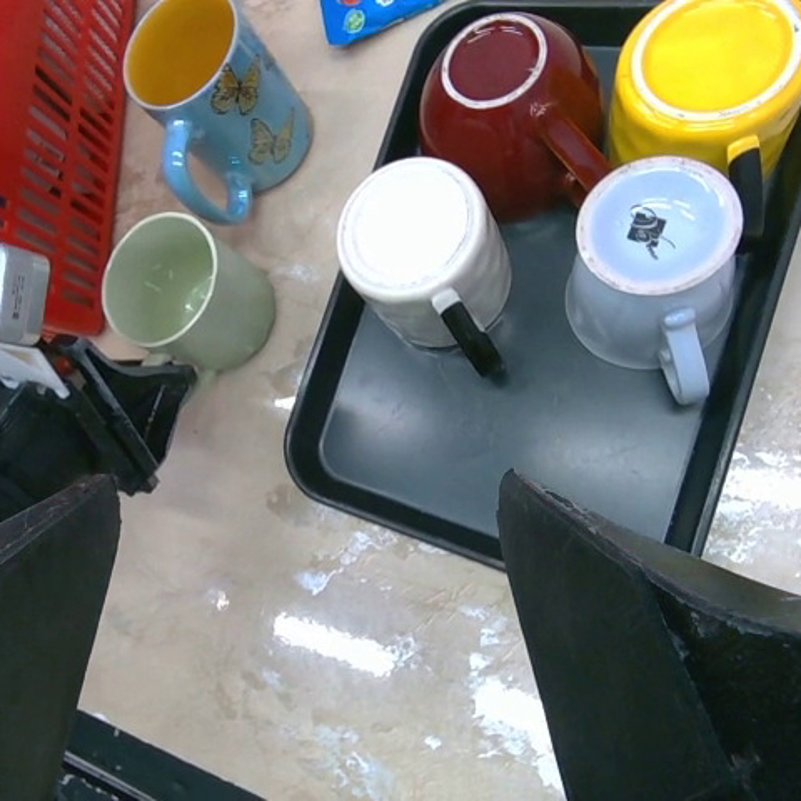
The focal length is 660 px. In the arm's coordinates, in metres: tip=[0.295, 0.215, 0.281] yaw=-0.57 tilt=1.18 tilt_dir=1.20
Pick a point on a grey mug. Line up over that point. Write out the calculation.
Grey mug: pixel (648, 251)
Where the gripper would land: (499, 546)
Gap right in the picture: about 0.090 m
Gap up in the picture: about 0.125 m
Picture right, in the arm's axes = (cos(yaw), sin(yaw)) = (cos(-0.57), sin(-0.57)) = (0.842, -0.540)
Picture up, in the arm's axes = (-sin(yaw), cos(yaw)) = (0.540, 0.842)
Move = gap right * picture right + gap up * picture up = 0.090 * (0.842, -0.540) + 0.125 * (0.540, 0.842) = (0.143, 0.057) m
Goal = tip + move = (0.295, 0.215) + (0.143, 0.057) = (0.438, 0.272) m
Distance to move = sqrt(0.143^2 + 0.057^2) = 0.154 m
Lined up before the move (within 0.02 m)? 0.154 >= 0.02, so no
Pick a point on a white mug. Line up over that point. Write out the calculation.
White mug: pixel (421, 241)
Where the gripper would land: (499, 546)
Gap right in the picture: about -0.014 m
Gap up in the picture: about 0.152 m
Picture right, in the arm's axes = (cos(yaw), sin(yaw)) = (cos(-0.57), sin(-0.57)) = (0.842, -0.540)
Picture up, in the arm's axes = (-sin(yaw), cos(yaw)) = (0.540, 0.842)
Move = gap right * picture right + gap up * picture up = -0.014 * (0.842, -0.540) + 0.152 * (0.540, 0.842) = (0.070, 0.136) m
Goal = tip + move = (0.295, 0.215) + (0.070, 0.136) = (0.365, 0.351) m
Distance to move = sqrt(0.070^2 + 0.136^2) = 0.153 m
Lined up before the move (within 0.02 m)? 0.153 >= 0.02, so no
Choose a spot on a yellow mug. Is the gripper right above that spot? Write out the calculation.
Yellow mug: pixel (716, 75)
Where the gripper would land: (499, 546)
Gap right in the picture: about 0.127 m
Gap up in the picture: about 0.205 m
Picture right, in the arm's axes = (cos(yaw), sin(yaw)) = (cos(-0.57), sin(-0.57)) = (0.842, -0.540)
Picture up, in the arm's axes = (-sin(yaw), cos(yaw)) = (0.540, 0.842)
Move = gap right * picture right + gap up * picture up = 0.127 * (0.842, -0.540) + 0.205 * (0.540, 0.842) = (0.218, 0.104) m
Goal = tip + move = (0.295, 0.215) + (0.218, 0.104) = (0.513, 0.319) m
Distance to move = sqrt(0.218^2 + 0.104^2) = 0.242 m
Lined up (within 0.02 m)? 0.242 >= 0.02, so no
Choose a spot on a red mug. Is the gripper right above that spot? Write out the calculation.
Red mug: pixel (508, 82)
Where the gripper would land: (499, 546)
Gap right in the picture: about 0.036 m
Gap up in the picture: about 0.235 m
Picture right, in the arm's axes = (cos(yaw), sin(yaw)) = (cos(-0.57), sin(-0.57)) = (0.842, -0.540)
Picture up, in the arm's axes = (-sin(yaw), cos(yaw)) = (0.540, 0.842)
Move = gap right * picture right + gap up * picture up = 0.036 * (0.842, -0.540) + 0.235 * (0.540, 0.842) = (0.157, 0.178) m
Goal = tip + move = (0.295, 0.215) + (0.157, 0.178) = (0.452, 0.393) m
Distance to move = sqrt(0.157^2 + 0.178^2) = 0.237 m
Lined up (within 0.02 m)? 0.237 >= 0.02, so no
